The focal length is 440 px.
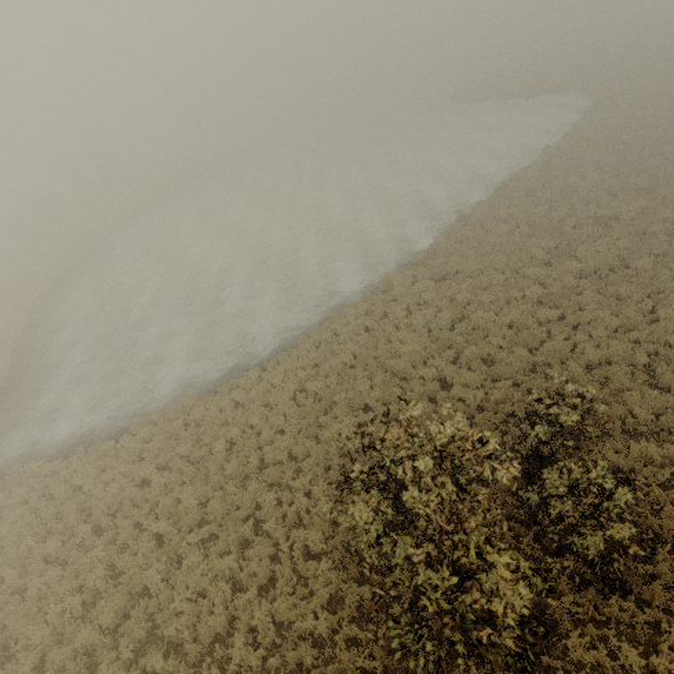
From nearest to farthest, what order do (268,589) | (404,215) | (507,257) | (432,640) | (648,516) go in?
(432,640) → (648,516) → (268,589) → (507,257) → (404,215)

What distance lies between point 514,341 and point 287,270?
48.8 feet

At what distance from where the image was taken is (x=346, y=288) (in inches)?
896

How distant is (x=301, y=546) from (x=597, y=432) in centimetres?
768

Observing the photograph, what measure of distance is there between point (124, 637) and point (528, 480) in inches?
426

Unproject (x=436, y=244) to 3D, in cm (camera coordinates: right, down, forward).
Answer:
(511, -489, 2290)

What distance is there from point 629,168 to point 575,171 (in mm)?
2622

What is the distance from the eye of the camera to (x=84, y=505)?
1476cm

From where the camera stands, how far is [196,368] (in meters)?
20.4

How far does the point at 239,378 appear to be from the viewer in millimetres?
18751

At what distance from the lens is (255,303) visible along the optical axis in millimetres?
24209

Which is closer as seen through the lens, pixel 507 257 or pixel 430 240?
pixel 507 257

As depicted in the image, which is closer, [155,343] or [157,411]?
[157,411]

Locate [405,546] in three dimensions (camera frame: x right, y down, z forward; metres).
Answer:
(1.21, 3.72, 8.34)

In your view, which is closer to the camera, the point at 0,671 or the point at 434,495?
the point at 434,495

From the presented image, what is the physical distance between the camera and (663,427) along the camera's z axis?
482 inches

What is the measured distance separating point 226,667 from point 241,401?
27.9 ft

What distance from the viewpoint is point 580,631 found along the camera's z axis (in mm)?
9129

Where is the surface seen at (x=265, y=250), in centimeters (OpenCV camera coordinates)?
(-507, -616, 3022)

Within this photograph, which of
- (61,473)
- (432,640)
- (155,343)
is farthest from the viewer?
(155,343)
